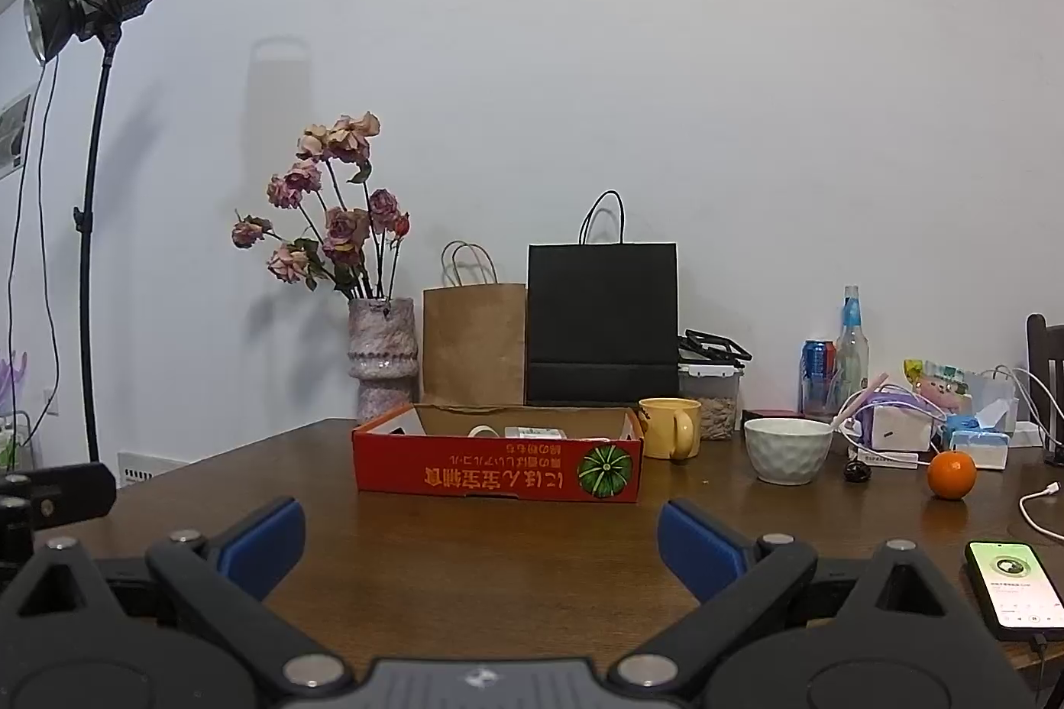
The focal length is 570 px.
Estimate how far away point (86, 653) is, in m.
0.05
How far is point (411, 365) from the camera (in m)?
1.05
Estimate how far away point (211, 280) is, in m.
1.26
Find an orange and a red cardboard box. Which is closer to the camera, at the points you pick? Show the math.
Orange: pixel (950, 471), depth ≈ 48.2 cm
Red cardboard box: pixel (420, 447), depth ≈ 63.0 cm
Comparison: 48.2 < 63.0
Closer to the camera: orange
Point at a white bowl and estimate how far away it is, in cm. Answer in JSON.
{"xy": [785, 451], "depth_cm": 60.4}
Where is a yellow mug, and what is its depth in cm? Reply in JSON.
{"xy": [671, 419], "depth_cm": 77.3}
